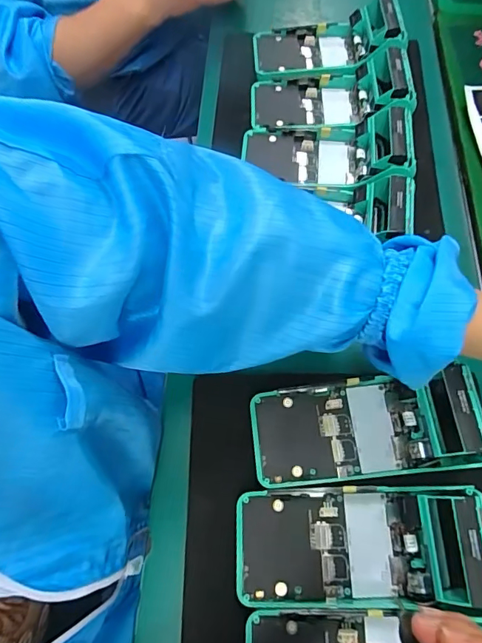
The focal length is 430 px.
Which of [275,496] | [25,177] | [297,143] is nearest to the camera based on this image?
[25,177]

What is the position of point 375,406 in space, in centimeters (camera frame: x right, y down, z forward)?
(11.5, 7.1, 36.7)

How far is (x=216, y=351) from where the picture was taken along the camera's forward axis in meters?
0.27

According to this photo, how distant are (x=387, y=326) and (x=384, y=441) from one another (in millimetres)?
129

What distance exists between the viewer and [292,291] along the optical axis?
263mm

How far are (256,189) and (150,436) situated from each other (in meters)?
0.21

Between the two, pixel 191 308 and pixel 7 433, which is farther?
pixel 191 308

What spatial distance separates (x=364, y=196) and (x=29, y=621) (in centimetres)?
38.7

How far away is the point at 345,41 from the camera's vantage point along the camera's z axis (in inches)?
20.19

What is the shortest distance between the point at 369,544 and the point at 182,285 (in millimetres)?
247

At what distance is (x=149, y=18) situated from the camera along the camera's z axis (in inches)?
20.24

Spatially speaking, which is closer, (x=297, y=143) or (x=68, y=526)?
(x=68, y=526)

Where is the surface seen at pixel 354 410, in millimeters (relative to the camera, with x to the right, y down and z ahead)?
(97, 73, 365)

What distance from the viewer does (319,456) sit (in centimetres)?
35.1

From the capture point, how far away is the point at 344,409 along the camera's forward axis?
365 mm

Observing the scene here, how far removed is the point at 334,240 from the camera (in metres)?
0.26

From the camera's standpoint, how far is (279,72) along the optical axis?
481 millimetres

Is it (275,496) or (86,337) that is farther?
(275,496)

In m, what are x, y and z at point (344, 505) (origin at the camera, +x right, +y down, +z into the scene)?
(0.082, 0.141, 0.343)

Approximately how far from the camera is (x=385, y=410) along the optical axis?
1.196 feet

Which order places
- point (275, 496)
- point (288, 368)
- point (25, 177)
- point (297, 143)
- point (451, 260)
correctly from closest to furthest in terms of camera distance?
point (25, 177) → point (451, 260) → point (275, 496) → point (288, 368) → point (297, 143)

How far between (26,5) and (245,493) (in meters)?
0.60

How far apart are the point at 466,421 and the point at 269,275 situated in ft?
0.60
